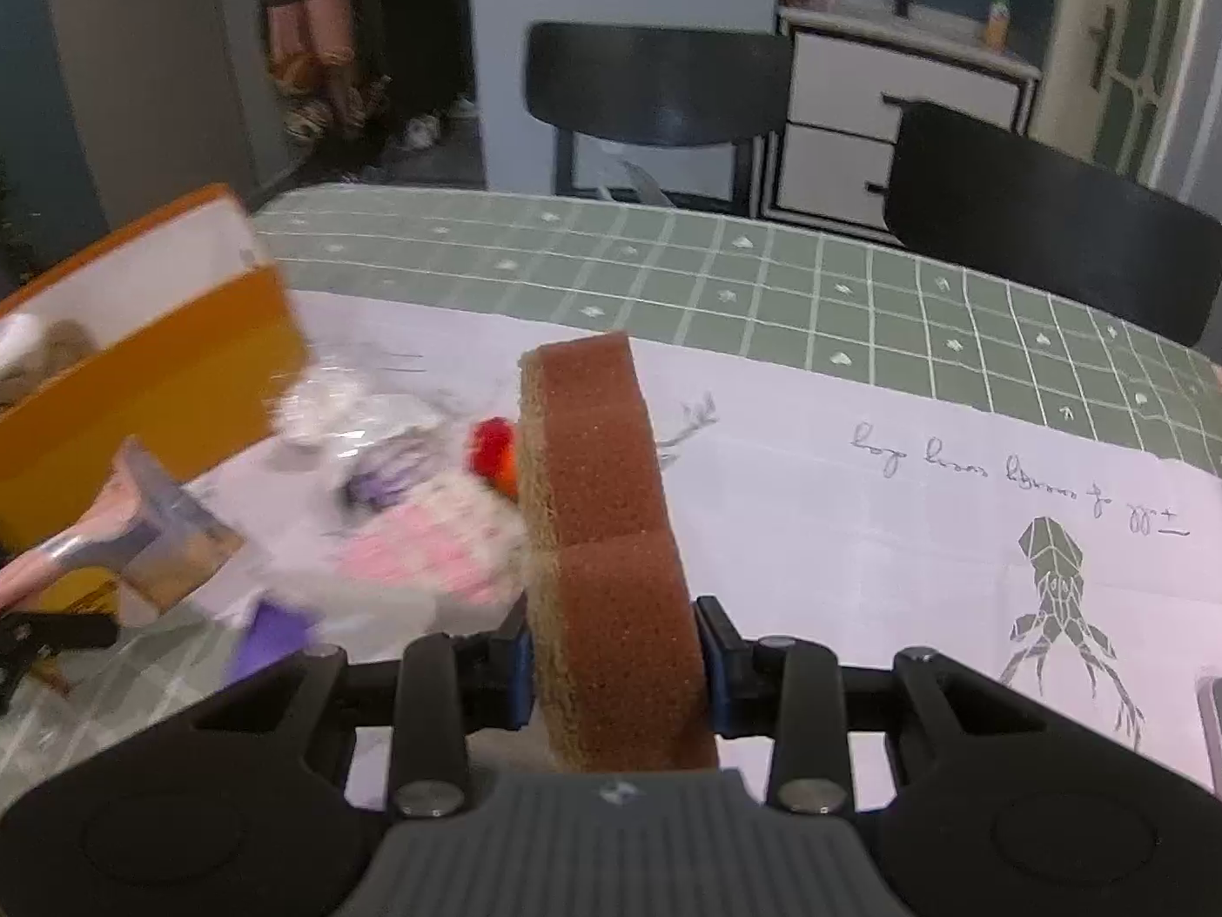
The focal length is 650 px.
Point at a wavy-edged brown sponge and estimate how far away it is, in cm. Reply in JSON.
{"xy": [603, 539], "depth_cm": 11.7}
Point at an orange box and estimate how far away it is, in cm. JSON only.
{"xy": [137, 382], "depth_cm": 30.0}
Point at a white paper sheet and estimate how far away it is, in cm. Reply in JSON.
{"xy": [895, 530], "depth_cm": 34.1}
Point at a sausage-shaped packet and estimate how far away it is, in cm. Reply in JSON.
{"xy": [111, 548], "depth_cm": 18.4}
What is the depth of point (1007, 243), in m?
0.553
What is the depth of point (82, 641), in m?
0.184
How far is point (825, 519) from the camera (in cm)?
34.7
